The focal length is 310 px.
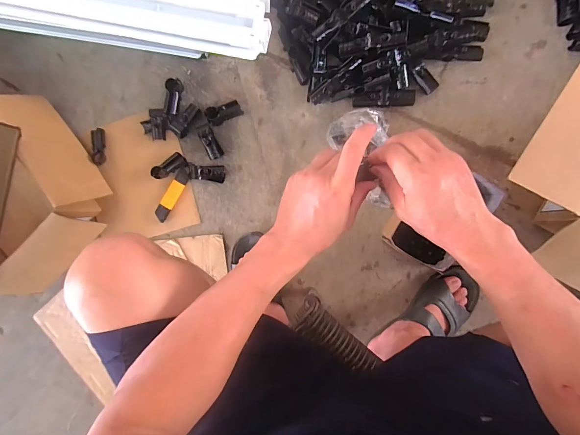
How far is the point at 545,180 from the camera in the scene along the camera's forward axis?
541 mm

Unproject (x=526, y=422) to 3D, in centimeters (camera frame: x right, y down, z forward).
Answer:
(26.3, 22.7, 34.8)

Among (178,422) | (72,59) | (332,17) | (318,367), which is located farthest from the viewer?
(72,59)

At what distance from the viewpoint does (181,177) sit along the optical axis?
74.6 centimetres

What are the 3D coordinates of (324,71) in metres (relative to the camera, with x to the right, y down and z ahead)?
(0.076, -0.319, 0.687)

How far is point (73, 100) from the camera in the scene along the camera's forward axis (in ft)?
2.600

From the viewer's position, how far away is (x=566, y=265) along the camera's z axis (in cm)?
57.2

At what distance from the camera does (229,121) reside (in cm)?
74.5

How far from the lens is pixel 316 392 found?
0.447m

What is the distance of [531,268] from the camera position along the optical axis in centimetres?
30.0

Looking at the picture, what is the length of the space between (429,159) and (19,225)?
3.133ft

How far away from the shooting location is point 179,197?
748mm

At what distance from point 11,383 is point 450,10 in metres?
1.423

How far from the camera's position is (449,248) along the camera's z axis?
1.060ft

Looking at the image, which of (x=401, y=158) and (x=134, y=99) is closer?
(x=401, y=158)

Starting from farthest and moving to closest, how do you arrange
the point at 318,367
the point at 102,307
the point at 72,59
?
1. the point at 72,59
2. the point at 318,367
3. the point at 102,307

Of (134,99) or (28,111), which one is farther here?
(134,99)

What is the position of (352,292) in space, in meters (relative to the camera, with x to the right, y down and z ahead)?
(0.143, 0.171, 0.717)

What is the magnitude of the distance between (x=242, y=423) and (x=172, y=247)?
0.459m

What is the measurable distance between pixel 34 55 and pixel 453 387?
1.153m

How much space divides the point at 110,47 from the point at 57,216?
452 millimetres

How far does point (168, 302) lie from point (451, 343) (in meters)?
0.374
